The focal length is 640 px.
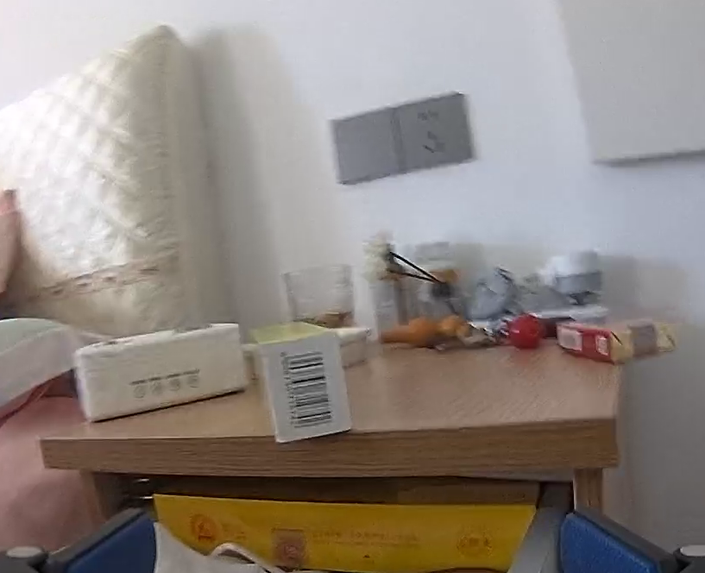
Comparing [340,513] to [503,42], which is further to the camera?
[503,42]

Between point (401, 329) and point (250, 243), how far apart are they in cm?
30.8

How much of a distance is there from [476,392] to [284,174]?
0.555m

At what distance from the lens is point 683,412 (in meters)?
0.676

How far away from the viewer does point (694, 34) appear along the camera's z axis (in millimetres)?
619

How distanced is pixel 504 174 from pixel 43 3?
90.1 cm

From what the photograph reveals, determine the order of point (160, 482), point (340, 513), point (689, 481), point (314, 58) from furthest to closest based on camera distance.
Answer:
point (314, 58) > point (689, 481) > point (160, 482) > point (340, 513)

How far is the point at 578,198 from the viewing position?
714mm

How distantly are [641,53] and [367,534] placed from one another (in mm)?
595

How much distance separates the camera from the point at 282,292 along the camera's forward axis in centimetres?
87.3

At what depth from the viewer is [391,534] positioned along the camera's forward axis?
0.382 meters

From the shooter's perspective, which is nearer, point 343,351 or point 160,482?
point 160,482

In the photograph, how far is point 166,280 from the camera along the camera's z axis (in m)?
0.796

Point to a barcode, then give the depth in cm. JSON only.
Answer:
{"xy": [306, 389], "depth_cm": 32.1}

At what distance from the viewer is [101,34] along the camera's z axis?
0.974 m

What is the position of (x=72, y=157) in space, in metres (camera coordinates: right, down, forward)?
(-0.393, -0.191, 0.839)

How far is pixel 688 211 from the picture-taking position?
0.662 metres

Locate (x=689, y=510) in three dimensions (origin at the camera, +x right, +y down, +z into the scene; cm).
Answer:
(41.5, 26.5, 67.5)
